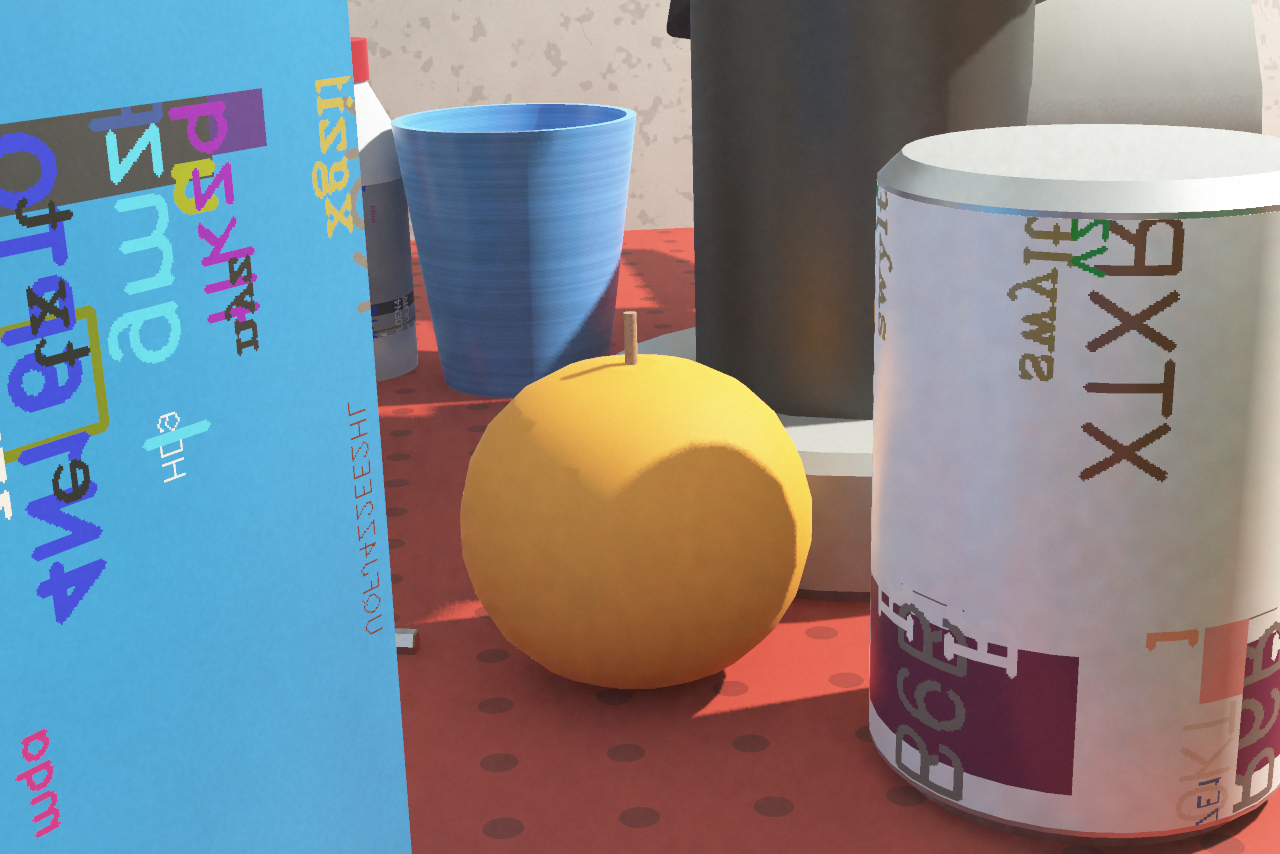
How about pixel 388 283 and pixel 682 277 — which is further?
pixel 682 277

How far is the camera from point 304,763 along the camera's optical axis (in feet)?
0.659

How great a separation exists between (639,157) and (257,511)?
0.639 m

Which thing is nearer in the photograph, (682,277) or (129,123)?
(129,123)

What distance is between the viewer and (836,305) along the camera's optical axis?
38.6cm

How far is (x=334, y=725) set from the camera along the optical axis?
0.670 feet

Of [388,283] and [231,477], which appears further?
[388,283]

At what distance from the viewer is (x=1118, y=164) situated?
262 millimetres

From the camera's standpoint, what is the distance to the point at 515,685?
1.126ft

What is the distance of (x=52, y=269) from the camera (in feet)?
0.529

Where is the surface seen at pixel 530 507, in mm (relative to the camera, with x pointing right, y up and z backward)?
(-20, -15, -311)

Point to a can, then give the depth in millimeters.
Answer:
(1079, 478), 258 millimeters

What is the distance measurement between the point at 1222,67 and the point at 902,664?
0.623 ft

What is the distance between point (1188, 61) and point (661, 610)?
0.195 m

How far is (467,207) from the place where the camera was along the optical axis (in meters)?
0.520

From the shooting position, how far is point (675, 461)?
30.8cm

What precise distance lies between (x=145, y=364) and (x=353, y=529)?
0.039 m

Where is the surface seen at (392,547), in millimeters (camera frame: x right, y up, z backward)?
(-61, -30, -419)
